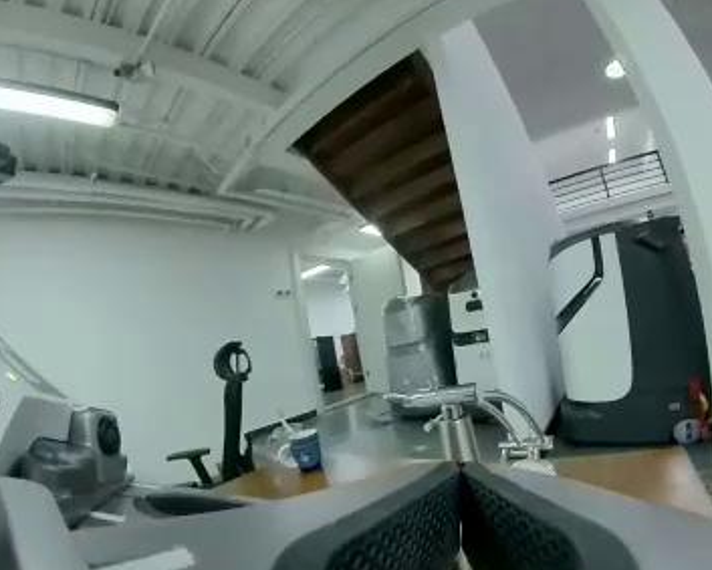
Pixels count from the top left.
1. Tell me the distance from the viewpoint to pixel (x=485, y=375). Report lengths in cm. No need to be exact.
177cm
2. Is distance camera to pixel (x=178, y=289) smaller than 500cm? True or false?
true
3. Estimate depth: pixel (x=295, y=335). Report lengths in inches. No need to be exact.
139in
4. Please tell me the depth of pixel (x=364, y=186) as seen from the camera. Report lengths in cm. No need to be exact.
264cm
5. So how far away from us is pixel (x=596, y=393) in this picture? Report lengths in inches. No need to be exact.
38in
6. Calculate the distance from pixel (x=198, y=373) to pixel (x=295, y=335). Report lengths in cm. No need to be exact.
110cm
